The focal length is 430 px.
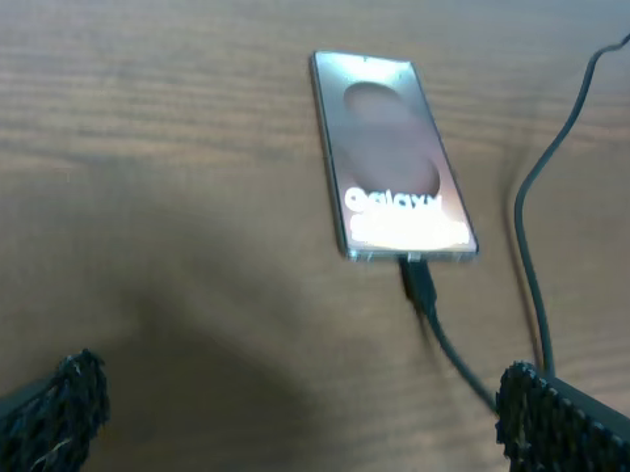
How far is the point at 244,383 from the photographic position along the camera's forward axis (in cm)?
17.0

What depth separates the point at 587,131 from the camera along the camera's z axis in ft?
1.143

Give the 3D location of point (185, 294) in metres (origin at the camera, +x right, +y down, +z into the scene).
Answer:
(-0.056, 0.025, 0.183)

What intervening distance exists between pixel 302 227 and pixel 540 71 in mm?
302

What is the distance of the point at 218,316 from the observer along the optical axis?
182mm

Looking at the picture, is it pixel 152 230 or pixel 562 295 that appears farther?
pixel 562 295

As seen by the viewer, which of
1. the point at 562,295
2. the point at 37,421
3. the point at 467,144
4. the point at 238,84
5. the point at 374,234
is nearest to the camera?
the point at 37,421

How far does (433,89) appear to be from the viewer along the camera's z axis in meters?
0.322

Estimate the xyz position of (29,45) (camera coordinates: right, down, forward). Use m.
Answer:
(-0.166, -0.111, 0.240)

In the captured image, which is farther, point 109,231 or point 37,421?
point 109,231

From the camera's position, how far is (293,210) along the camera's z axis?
22.4 cm

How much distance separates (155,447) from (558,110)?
37.5 centimetres

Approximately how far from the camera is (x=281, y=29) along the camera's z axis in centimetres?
31.4

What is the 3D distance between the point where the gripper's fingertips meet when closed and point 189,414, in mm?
83

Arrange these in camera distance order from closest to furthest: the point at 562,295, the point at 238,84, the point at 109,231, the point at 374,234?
the point at 109,231 < the point at 374,234 < the point at 562,295 < the point at 238,84

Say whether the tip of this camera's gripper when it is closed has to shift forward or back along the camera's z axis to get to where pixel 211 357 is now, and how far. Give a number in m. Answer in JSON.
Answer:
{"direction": "forward", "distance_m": 0.077}

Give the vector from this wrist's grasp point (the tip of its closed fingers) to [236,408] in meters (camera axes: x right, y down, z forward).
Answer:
(-0.027, 0.033, 0.068)

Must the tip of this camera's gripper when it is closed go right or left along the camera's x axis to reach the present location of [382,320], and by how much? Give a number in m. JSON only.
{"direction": "right", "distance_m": 0.035}

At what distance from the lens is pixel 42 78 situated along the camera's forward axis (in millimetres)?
229

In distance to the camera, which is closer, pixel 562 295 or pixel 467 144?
pixel 562 295

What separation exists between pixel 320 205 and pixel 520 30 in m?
0.331

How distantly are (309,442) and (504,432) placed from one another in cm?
8.5

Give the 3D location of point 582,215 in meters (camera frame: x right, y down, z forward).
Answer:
(0.177, -0.014, 0.286)

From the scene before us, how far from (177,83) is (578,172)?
0.284 meters

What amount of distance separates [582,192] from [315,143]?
0.633 feet

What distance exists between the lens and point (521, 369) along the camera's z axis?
0.093 m

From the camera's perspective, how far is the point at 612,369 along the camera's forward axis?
0.222m
